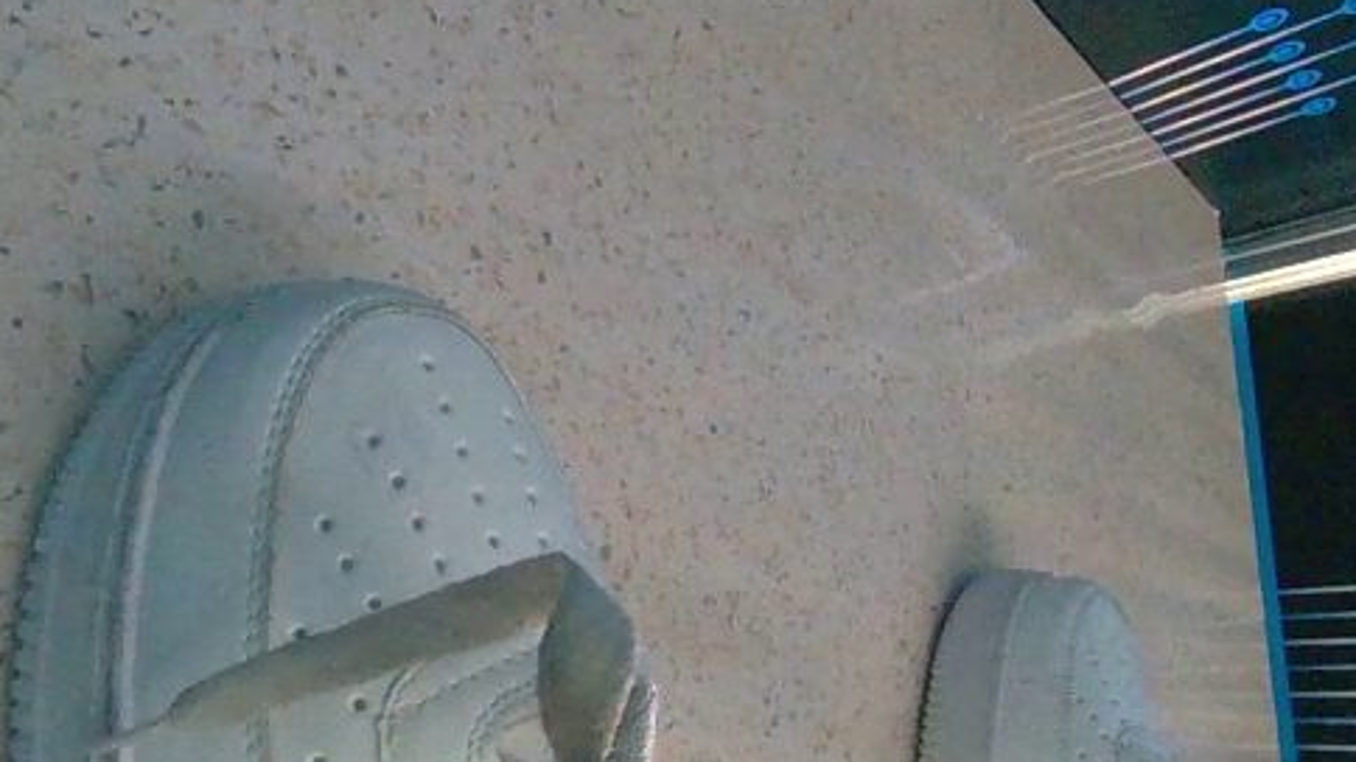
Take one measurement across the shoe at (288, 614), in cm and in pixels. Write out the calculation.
Real size ≈ 10.0 cm
Edge pixels: (12, 725), (571, 502)
Size in pixels = √((571 − 12)² + (725 − 502)²) = 602 px
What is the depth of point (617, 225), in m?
0.310
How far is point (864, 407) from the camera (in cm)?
39.3
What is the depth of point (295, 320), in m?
0.180
